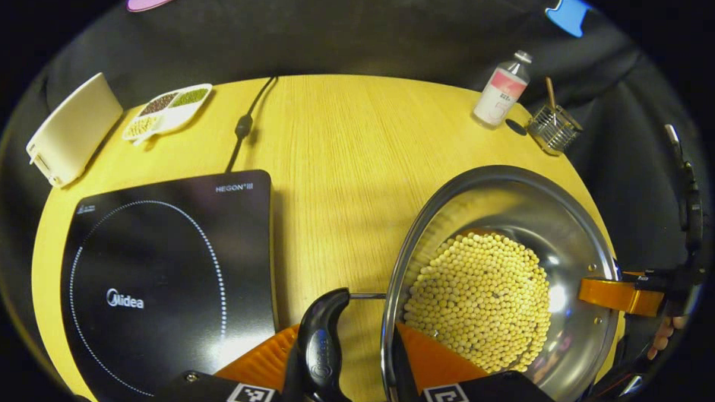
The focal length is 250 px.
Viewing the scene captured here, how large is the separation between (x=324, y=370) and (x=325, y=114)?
0.342 meters

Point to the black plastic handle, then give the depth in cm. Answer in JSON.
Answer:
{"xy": [323, 349], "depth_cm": 9.6}

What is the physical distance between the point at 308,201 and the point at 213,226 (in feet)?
0.335

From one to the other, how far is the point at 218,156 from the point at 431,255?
10.64 inches

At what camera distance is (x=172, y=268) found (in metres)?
0.136

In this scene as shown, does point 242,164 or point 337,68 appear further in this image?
point 337,68

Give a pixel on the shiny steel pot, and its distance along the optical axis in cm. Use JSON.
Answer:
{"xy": [510, 221], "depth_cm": 19.5}

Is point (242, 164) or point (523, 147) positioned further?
point (523, 147)

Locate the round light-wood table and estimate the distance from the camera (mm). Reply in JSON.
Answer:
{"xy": [336, 136], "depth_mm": 307}

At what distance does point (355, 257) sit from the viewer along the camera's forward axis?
214 millimetres

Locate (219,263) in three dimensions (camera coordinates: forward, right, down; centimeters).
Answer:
(14.8, -9.8, 4.8)

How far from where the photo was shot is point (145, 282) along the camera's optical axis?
0.124 m

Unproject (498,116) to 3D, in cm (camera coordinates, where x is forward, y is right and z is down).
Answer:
(35.5, 24.9, -17.6)

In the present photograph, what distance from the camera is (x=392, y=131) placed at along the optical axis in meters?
0.329

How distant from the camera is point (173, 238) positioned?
14.9 cm

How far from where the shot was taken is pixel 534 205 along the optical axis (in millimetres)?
178

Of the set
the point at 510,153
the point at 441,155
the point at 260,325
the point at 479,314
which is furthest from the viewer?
the point at 510,153

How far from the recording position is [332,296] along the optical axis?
0.122 meters

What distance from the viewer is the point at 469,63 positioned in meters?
0.402

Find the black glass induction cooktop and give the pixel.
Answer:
(168, 280)

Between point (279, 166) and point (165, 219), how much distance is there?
14.5 cm
